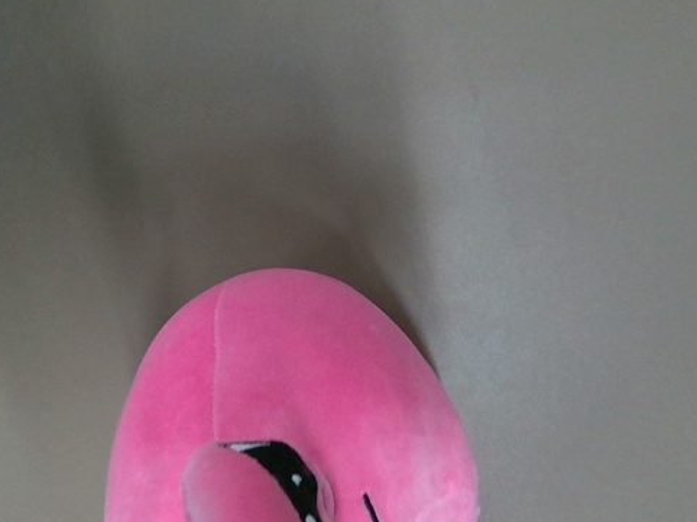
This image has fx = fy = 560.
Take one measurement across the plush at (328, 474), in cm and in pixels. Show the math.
Physical size ≈ 15.8 cm
Edge pixels: (109, 474), (476, 474)
Apparent size = 476 − 109 = 367 px
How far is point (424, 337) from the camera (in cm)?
30.1
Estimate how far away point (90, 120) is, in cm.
29.4
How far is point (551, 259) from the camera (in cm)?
28.6
